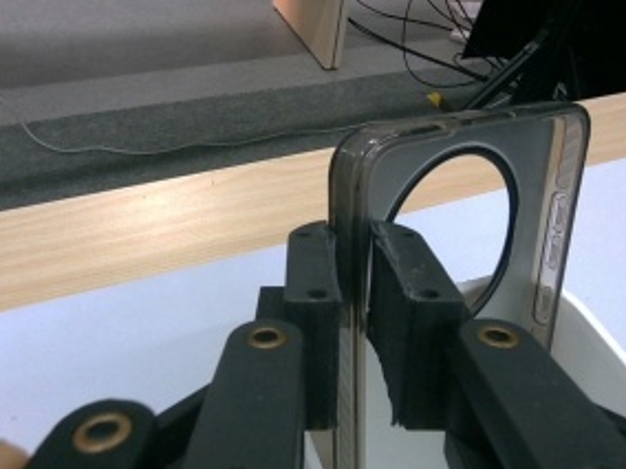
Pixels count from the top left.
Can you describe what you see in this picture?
A black gripper is holding a clear, smoky-edged phone case with a large round cutout, above a pale surface with a white container on it and cables in the background.
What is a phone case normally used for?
Protecting a phone.
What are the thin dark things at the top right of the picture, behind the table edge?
They are cables.
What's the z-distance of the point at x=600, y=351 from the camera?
around 128mm
